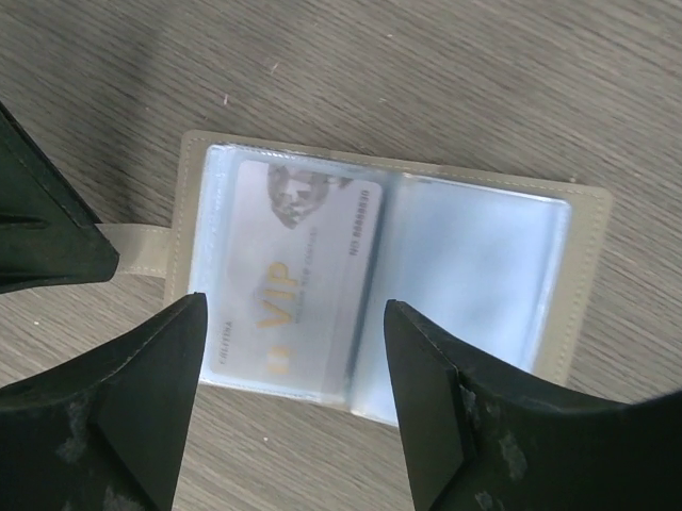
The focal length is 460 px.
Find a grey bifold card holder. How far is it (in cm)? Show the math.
Location: (318, 233)
Edges: (330, 405), (365, 156)
Size in pixels = sqrt((365 - 330)^2 + (405 - 156)^2) = 251 px
Actual size: about 10.1 cm
Depth = focal length * actual size / size in pixels = 460 * 10.1 / 251 = 18.5 cm
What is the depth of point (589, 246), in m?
0.173
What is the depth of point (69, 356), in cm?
20.7
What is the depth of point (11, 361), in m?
0.212
